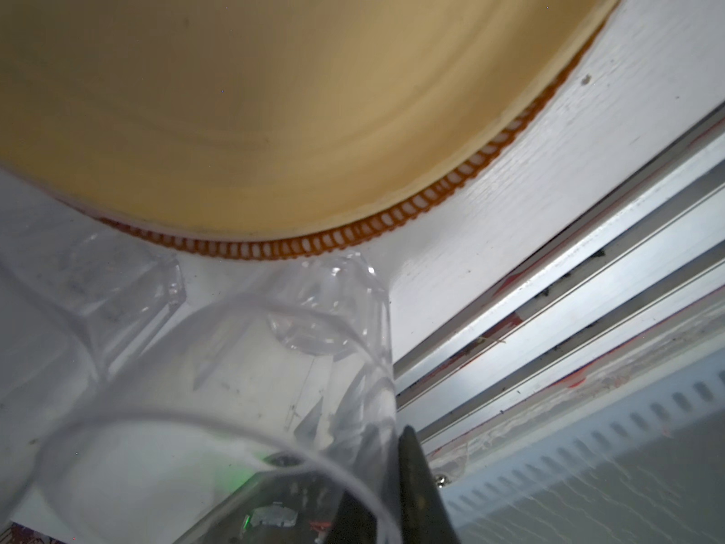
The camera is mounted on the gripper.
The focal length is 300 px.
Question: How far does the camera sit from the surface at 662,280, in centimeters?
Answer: Looks like 12.5 cm.

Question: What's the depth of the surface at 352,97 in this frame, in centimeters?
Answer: I'd say 8.5 cm.

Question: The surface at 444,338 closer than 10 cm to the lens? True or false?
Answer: false

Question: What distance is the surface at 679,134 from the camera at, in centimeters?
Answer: Around 9.8 cm.

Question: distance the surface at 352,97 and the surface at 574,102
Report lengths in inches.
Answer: About 3.0 in apart.

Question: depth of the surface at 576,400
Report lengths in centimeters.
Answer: Roughly 15.6 cm from the viewpoint.

